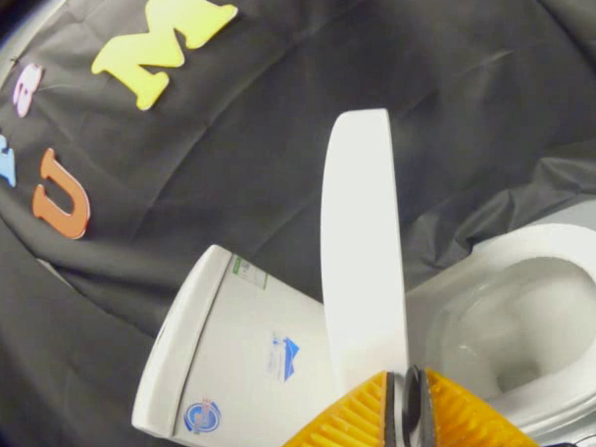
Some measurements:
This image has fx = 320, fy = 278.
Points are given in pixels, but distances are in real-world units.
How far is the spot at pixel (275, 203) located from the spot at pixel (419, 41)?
Just about 59.1 cm.
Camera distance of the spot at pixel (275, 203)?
Approximately 84.3 cm.
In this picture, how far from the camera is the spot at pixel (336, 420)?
It's about 8.9 cm away.
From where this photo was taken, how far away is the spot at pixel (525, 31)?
Roughly 45.2 cm.
